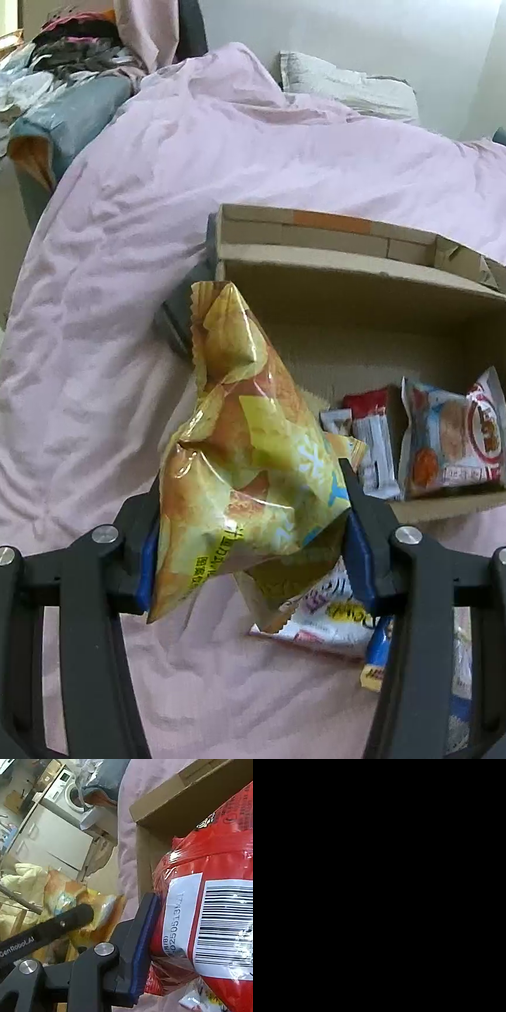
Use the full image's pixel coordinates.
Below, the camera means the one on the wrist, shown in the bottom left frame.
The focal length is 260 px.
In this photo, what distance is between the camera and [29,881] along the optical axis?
2.269 metres

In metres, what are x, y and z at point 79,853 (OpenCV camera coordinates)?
(-0.525, -0.334, 2.878)

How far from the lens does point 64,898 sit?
0.270 m

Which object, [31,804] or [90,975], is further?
[31,804]

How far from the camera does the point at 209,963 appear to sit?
79 mm

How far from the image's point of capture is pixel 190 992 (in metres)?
0.312

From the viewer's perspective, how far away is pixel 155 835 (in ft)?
1.310

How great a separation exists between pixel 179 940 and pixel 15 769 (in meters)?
3.577

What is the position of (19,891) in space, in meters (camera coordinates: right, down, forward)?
(-0.971, 0.087, 2.241)

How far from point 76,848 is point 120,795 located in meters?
2.300

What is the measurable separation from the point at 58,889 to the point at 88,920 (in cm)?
4.9

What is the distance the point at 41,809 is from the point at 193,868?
2.929 m

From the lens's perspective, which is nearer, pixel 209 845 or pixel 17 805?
pixel 209 845

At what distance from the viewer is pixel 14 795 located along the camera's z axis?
2.997 metres

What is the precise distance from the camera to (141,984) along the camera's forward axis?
0.276 feet

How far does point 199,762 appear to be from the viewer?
44.2 cm

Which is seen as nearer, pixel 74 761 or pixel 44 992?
pixel 44 992
